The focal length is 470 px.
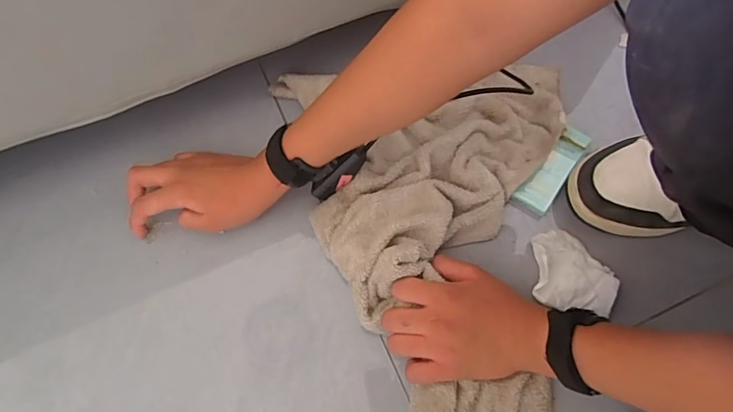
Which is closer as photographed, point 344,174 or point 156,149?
point 344,174

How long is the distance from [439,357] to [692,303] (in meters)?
0.264

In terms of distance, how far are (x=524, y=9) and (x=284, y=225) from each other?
319 mm

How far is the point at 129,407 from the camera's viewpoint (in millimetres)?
443

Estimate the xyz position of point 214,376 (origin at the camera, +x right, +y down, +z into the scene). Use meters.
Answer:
(-0.145, 0.162, 0.450)

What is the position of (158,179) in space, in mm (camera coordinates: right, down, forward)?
(-211, -26, 480)

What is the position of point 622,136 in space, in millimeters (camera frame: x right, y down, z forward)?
(291, -79, 524)

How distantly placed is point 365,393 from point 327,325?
0.242 feet

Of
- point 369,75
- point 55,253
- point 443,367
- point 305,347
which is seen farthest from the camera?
point 55,253

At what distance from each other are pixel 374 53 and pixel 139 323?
1.142 feet

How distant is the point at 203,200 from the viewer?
47.1 cm

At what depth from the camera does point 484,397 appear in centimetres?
41.9

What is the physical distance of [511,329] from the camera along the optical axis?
0.408 m

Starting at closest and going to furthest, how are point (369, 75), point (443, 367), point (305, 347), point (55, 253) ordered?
point (369, 75) → point (443, 367) → point (305, 347) → point (55, 253)

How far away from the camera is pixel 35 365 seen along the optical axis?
17.99 inches

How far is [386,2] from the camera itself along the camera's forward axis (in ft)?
1.623

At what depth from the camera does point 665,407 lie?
0.299m

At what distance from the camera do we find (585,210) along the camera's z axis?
1.539 feet

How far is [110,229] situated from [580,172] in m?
0.504

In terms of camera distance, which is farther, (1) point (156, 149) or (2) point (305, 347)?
(1) point (156, 149)

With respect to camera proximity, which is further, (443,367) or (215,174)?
(215,174)

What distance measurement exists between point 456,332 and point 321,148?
20.1 centimetres

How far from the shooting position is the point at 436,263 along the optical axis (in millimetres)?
448
